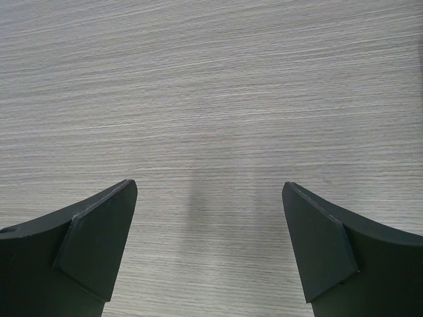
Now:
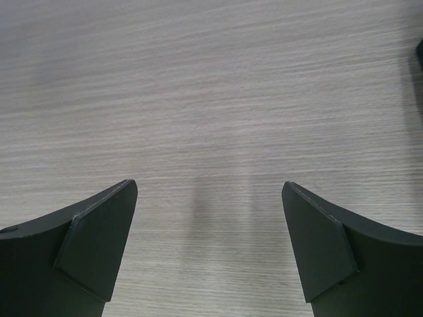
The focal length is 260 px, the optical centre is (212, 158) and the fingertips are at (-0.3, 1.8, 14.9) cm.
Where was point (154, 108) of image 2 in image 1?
[156, 95]
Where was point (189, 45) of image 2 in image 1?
[194, 29]
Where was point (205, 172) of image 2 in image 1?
[209, 163]
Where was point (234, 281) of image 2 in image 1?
[238, 276]
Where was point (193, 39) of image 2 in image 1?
[199, 23]
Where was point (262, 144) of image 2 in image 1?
[269, 135]
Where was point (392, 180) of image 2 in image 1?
[407, 175]
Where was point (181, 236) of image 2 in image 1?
[183, 229]
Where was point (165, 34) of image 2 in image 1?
[169, 17]
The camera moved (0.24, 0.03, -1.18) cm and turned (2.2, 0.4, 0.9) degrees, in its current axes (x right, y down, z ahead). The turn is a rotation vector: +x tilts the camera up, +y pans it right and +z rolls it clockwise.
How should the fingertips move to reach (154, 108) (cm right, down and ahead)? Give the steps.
Match in image 1: (156, 95)
Lens distortion: small
With the camera's turn undone = (156, 95) rotated by (-2.2, -0.4, -0.9) degrees = (154, 106)
Shift in y = 106 - 108 = -2 px, too small to triangulate
Depth ≈ 30.1 cm
Right of the camera = (x - centre x) × depth / focal length = (154 - 212) × 30.1 / 260 = -6.7 cm
Down from the camera = (y - centre y) × depth / focal length = (108 - 158) × 30.1 / 260 = -5.8 cm
Offset = (right, down, depth) - fingertips = (-6.7, -5.8, 30.1) - (-0.3, 1.8, 14.9) = (-6.4, -7.6, 15.2) cm
Would closing now pinch that exact spot? no
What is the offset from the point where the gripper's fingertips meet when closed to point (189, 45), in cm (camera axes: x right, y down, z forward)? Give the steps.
Match in image 1: (194, 29)
Lens distortion: small
With the camera's turn undone = (194, 29) rotated by (-2.2, -0.4, -0.9) degrees = (191, 41)
Shift in y = 41 - 45 = -4 px, too small to triangulate
Depth ≈ 31.8 cm
Right of the camera = (x - centre x) × depth / focal length = (189 - 212) × 31.8 / 260 = -2.8 cm
Down from the camera = (y - centre y) × depth / focal length = (45 - 158) × 31.8 / 260 = -13.8 cm
Offset = (right, down, depth) - fingertips = (-2.8, -13.8, 31.8) - (-0.3, 1.8, 14.9) = (-2.5, -15.6, 16.9) cm
Would closing now pinch that exact spot? no
